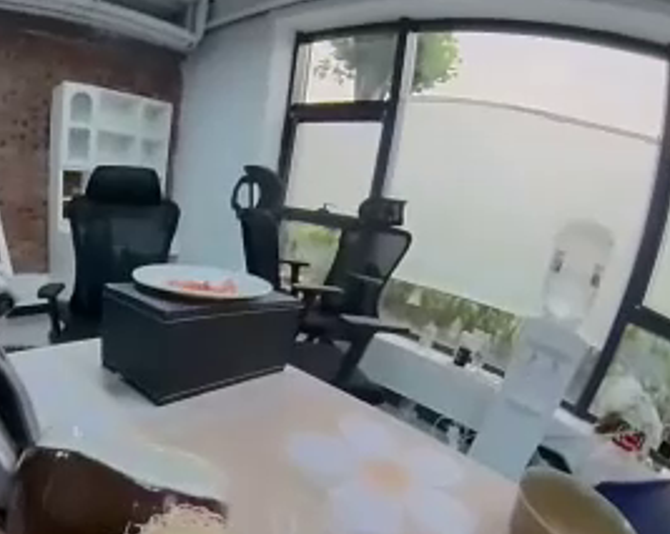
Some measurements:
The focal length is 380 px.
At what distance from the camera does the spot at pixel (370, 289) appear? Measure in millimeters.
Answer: 2111 millimeters.
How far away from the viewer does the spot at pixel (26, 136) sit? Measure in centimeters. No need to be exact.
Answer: 241 centimeters.
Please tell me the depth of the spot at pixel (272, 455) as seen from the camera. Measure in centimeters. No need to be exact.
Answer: 29 centimeters.
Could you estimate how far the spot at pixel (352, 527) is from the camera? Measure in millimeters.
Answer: 228 millimeters.
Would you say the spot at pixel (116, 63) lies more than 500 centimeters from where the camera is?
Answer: No.
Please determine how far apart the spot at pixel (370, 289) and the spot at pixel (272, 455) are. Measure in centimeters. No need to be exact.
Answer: 184 centimeters.
